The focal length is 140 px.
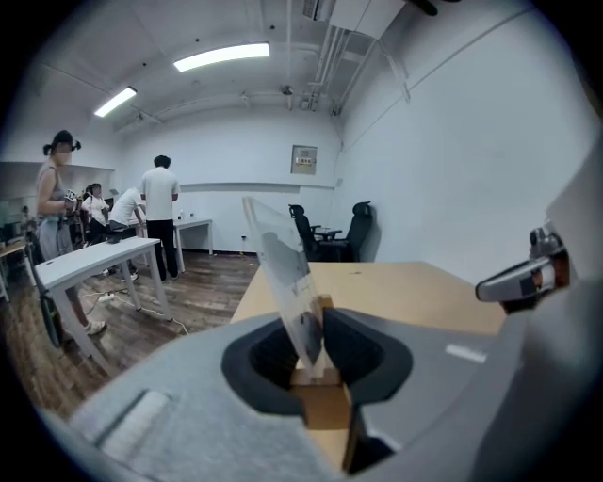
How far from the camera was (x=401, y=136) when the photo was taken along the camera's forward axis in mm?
904

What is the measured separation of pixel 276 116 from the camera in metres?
2.085

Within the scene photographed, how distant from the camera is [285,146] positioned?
2246 mm

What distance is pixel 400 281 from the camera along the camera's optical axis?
51.2 centimetres

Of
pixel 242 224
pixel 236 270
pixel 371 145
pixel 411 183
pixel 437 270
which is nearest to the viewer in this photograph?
pixel 437 270

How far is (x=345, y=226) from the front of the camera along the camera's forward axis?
83.26 inches

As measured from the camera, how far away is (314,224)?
263.1cm

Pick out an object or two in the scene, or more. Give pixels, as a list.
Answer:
- white wall (453, 169)
- clear sheet (282, 267)

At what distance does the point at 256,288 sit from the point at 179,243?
6.961 ft

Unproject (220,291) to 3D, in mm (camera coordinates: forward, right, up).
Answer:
(1501, -1043, -644)

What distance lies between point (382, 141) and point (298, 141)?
1585 mm

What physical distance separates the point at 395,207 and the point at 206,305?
6.682 feet

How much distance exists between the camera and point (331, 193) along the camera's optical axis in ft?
8.288

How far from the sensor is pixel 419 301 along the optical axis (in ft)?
1.227

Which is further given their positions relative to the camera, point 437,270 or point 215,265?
point 215,265

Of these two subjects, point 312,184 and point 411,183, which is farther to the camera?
point 312,184

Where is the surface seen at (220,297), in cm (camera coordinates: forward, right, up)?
(140.0, -96.9, -66.9)

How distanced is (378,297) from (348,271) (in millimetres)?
200
